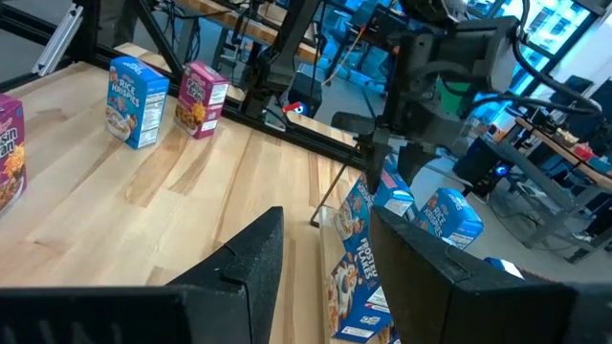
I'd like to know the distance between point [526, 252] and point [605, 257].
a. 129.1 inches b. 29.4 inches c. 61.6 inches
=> c. 61.6 inches
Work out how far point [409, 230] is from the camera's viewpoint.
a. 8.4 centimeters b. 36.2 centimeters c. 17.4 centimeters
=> a. 8.4 centimeters
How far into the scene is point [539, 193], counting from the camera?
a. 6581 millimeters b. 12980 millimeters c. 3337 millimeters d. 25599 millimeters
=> c. 3337 millimeters
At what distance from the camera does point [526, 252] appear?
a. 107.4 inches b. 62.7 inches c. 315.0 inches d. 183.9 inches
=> a. 107.4 inches
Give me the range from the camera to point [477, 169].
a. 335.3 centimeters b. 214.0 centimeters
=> a. 335.3 centimeters
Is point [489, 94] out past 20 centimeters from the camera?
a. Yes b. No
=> a. Yes
